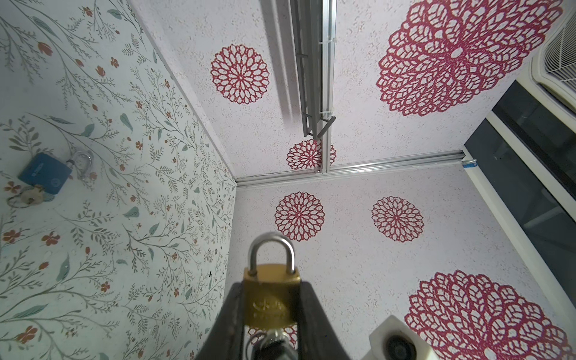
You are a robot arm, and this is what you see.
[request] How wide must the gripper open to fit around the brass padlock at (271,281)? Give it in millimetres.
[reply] Approximately 24 mm.
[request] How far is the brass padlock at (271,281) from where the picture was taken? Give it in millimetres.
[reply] It's 82 mm away.
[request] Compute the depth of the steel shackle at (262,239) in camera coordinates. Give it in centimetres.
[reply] That's 8.7 cm.
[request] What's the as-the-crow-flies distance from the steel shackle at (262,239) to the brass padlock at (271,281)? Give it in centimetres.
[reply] I get 1.6 cm.
